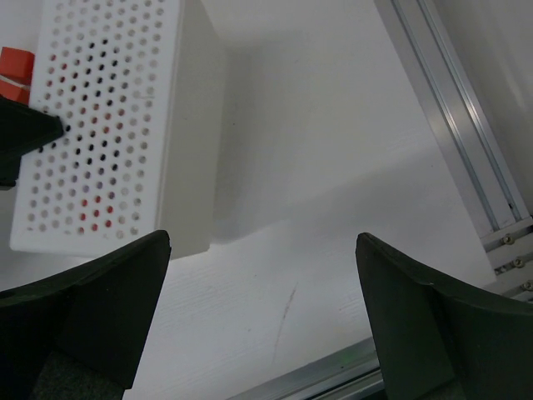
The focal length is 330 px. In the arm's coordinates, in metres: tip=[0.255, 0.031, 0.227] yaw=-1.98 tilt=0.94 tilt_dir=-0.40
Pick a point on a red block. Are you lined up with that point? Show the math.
Red block: at (15, 62)
Spot straight below the gripper: (274, 228)
Error right in the image: about -0.271 m
Error up in the image: about 0.173 m
Image right, in the arm's axes = (cos(yaw), sin(yaw)) = (cos(-1.98), sin(-1.98)) = (-0.398, -0.917)
Image up, in the arm's axes = (-sin(yaw), cos(yaw)) = (0.917, -0.398)
Move = error right * image right + error up * image up = -0.271 * (-0.398, -0.917) + 0.173 * (0.917, -0.398) = (0.266, 0.180) m
Goal = tip + move = (0.255, 0.031) + (0.266, 0.180) = (0.521, 0.211) m
Length of the move = sqrt(0.266^2 + 0.180^2) = 0.321 m
Lined up (within 0.02 m)? 0.321 >= 0.02, so no
